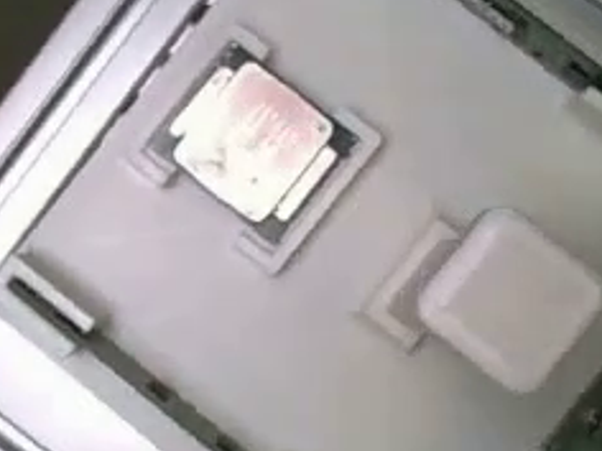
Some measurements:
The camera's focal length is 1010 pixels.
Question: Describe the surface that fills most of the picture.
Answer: A flat, pale grey plastic-looking surface

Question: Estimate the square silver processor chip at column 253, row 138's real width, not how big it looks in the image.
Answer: 53 mm

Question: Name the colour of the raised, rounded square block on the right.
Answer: Off-white

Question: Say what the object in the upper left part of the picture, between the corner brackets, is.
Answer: It is a square computer processor with a shiny metal lid.

